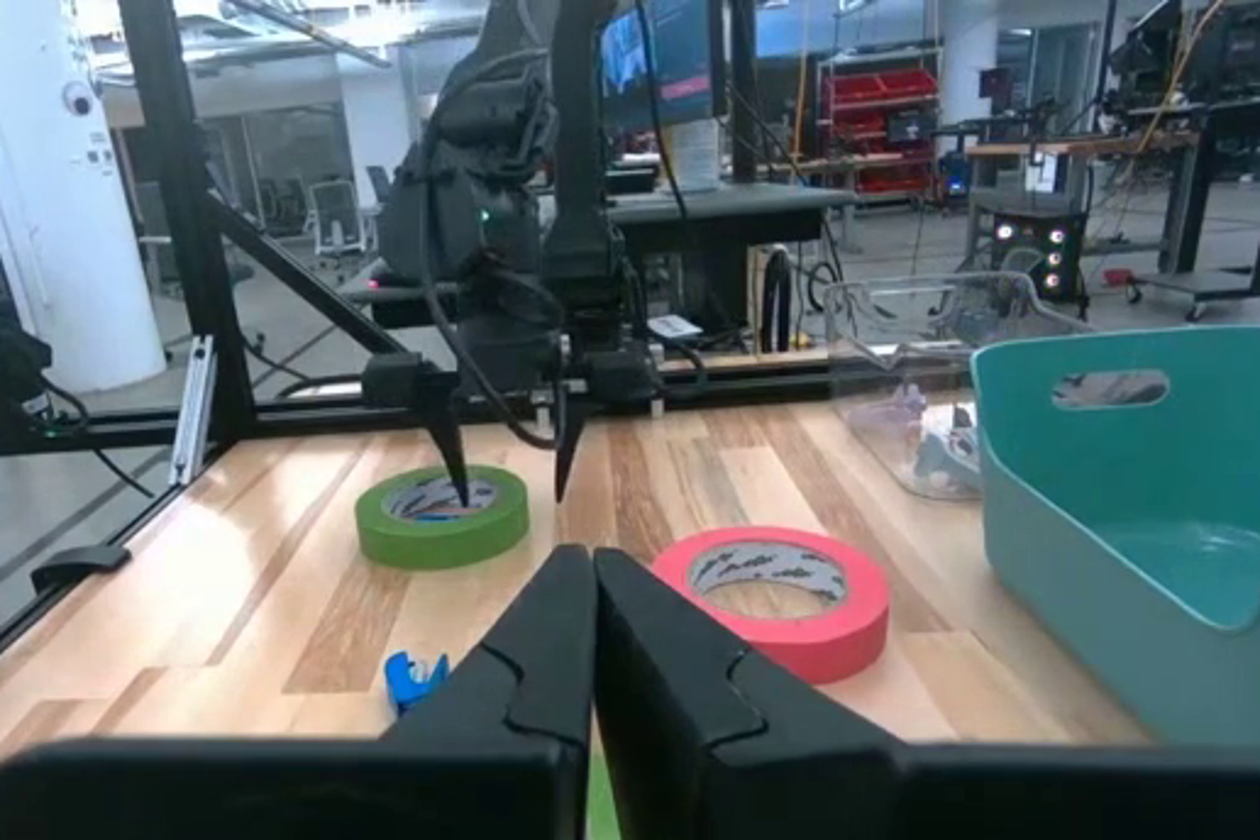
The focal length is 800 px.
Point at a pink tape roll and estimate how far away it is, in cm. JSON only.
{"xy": [826, 645], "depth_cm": 36.0}
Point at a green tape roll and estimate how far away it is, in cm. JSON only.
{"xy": [426, 533], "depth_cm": 50.5}
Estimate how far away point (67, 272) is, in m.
3.678
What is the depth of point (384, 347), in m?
0.743
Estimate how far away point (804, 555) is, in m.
0.436
